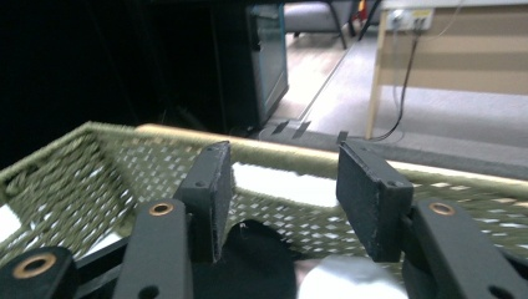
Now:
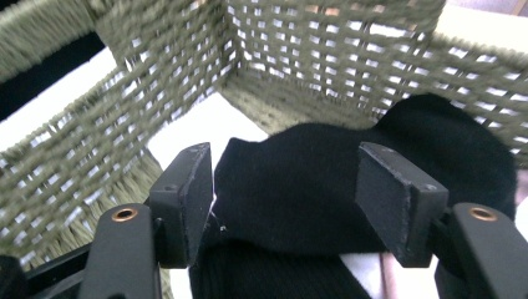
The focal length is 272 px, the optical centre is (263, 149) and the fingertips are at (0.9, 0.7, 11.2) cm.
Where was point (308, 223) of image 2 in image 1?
out of view
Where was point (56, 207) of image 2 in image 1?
out of view
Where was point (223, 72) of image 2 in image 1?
[120, 214]
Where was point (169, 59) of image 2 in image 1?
[71, 214]
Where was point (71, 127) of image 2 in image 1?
out of view
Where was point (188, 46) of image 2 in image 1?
[88, 201]
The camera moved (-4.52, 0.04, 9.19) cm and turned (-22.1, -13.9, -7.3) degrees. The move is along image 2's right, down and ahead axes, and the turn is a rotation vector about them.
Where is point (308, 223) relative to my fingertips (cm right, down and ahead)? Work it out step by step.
Same point in image 1: out of view, so can't triangulate
Depth by eye ~ 12.4 cm
Right of the camera = (x - centre x) * depth / focal length = (308 - 263) * 12.4 / 272 = 2.1 cm
Down from the camera = (y - centre y) * depth / focal length = (223 - 149) * 12.4 / 272 = 3.4 cm
From the fingertips = (right, down, depth) - fingertips = (2.1, 3.4, 12.4) - (0.9, 0.7, 11.2) = (1.2, 2.7, 1.2) cm
Between the fingers? no
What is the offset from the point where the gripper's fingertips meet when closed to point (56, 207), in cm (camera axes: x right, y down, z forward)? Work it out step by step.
Same point in image 1: out of view, so can't triangulate
Depth by eye ~ 17.0 cm
Right of the camera ~ -13.1 cm
Down from the camera ~ 3.7 cm
From the fingertips = (right, down, depth) - fingertips = (-13.1, 3.7, 17.0) - (0.9, 0.7, 11.2) = (-14.0, 3.0, 5.8) cm
Between the fingers? no
